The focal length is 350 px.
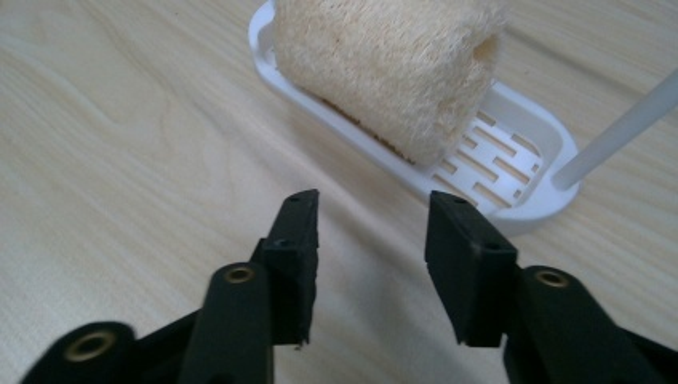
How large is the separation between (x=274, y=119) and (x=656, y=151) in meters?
0.181

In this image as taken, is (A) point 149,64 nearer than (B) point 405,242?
No

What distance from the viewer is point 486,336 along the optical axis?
0.075 meters

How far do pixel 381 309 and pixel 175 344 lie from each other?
0.080m

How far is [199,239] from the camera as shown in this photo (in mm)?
135

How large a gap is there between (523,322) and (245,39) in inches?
7.20

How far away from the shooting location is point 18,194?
0.460 ft

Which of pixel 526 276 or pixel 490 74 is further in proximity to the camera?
pixel 490 74

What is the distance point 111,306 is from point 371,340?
0.305 feet

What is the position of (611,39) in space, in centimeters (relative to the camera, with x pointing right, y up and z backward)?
(15.8, 8.8, -20.0)

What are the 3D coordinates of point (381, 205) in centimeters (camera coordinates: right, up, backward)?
(1.8, -0.6, -14.5)

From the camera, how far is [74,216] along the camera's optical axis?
0.449 feet

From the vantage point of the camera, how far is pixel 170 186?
145mm

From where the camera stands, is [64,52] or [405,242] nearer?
[405,242]

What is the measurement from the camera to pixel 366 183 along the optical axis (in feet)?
0.490

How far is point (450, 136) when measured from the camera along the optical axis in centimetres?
14.1

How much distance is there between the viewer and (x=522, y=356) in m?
0.064

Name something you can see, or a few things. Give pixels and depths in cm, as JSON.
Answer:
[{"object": "sponge", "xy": [384, 68], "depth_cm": 11.2}, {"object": "white dish", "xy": [512, 172], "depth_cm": 15.3}]
